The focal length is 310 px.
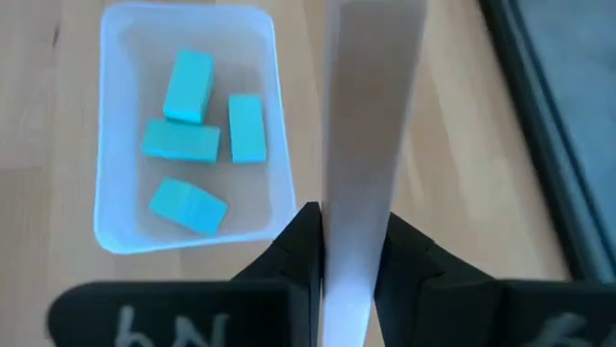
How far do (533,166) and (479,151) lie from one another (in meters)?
0.070

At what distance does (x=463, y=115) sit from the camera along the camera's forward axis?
0.367 metres

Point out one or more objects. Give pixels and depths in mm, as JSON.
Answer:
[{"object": "plain tan block", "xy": [366, 145], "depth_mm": 63}]

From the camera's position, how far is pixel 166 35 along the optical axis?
26.5 cm

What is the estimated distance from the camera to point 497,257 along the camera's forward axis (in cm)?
32.2

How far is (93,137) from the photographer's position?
10.58 inches

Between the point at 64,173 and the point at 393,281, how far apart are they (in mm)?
288

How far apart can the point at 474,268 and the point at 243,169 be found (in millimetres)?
247

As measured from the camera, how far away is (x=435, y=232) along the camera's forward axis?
12.43 inches

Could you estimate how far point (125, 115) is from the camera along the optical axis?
0.257m

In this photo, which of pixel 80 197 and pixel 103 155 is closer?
pixel 103 155

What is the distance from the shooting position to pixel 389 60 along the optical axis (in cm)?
5.4

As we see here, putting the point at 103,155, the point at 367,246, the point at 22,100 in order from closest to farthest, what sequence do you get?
the point at 367,246 < the point at 103,155 < the point at 22,100

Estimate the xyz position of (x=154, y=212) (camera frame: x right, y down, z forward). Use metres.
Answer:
(-0.128, 0.033, 0.261)

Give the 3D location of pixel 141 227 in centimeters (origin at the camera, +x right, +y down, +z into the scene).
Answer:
(-13.5, 4.5, 25.5)

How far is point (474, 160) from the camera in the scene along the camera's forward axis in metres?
0.352

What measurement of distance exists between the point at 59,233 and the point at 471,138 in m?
0.412

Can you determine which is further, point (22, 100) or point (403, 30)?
point (22, 100)
